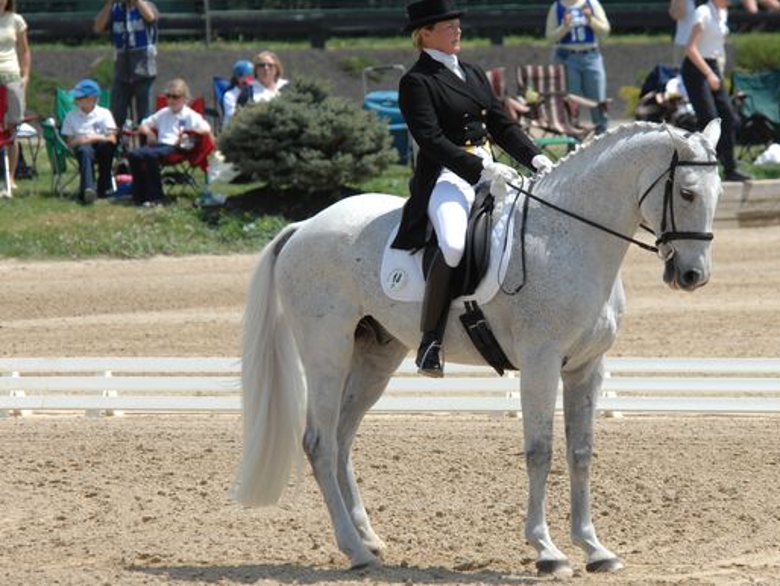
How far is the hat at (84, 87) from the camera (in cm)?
7760.0
